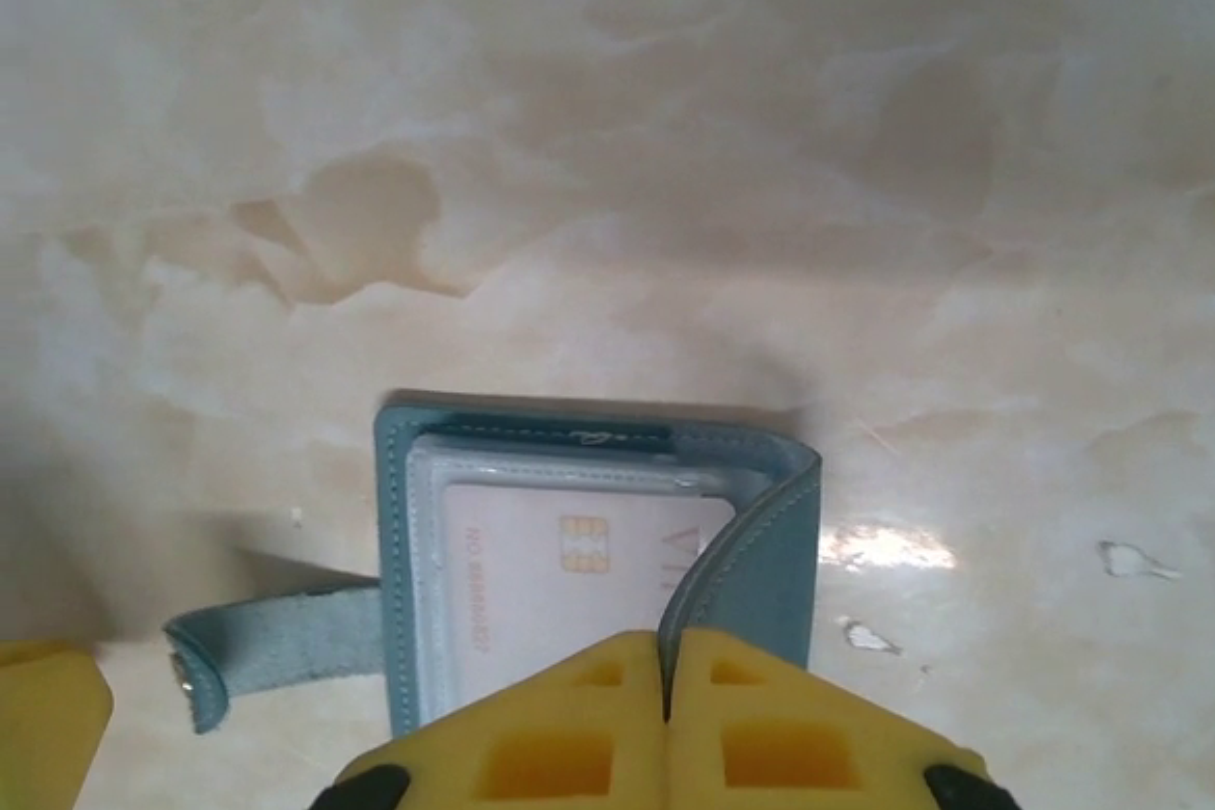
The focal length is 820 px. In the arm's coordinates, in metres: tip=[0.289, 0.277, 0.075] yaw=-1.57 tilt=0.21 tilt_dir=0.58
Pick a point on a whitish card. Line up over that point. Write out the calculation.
Whitish card: at (561, 555)
Going straight down, the gripper lands at: (703, 475)
Error right in the picture ≈ -0.026 m
Error up in the picture ≈ -0.016 m
Picture right, in the arm's axes = (cos(yaw), sin(yaw)) = (cos(-1.57), sin(-1.57)) = (0.001, -1.000)
Picture up, in the arm's axes = (-sin(yaw), cos(yaw)) = (1.000, 0.001)
Move = error right × picture right + error up × picture up = -0.026 × (0.001, -1.000) + (-0.016) × (1.000, 0.001) = (-0.016, 0.026) m
Goal = tip + move = (0.289, 0.277) + (-0.016, 0.026) = (0.273, 0.303) m
Length of the move = √((-0.016)² + 0.026²) = 0.031 m
Lined up before the move (within 0.02 m)? 0.031 ≥ 0.02, so no
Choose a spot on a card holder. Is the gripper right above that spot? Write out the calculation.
Card holder: at (752, 528)
Going straight down, the gripper lands at: (703, 475)
Error right in the picture ≈ 0.009 m
Error up in the picture ≈ -0.003 m
Picture right, in the arm's axes = (cos(yaw), sin(yaw)) = (cos(-1.57), sin(-1.57)) = (0.001, -1.000)
Picture up, in the arm's axes = (-sin(yaw), cos(yaw)) = (1.000, 0.001)
Move = error right × picture right + error up × picture up = 0.009 × (0.001, -1.000) + (-0.003) × (1.000, 0.001) = (-0.003, -0.009) m
Goal = tip + move = (0.289, 0.277) + (-0.003, -0.009) = (0.286, 0.268) m
Length of the move = √((-0.003)² + (-0.009)²) = 0.009 m
Lined up (within 0.02 m)? 0.009 < 0.02, so yes
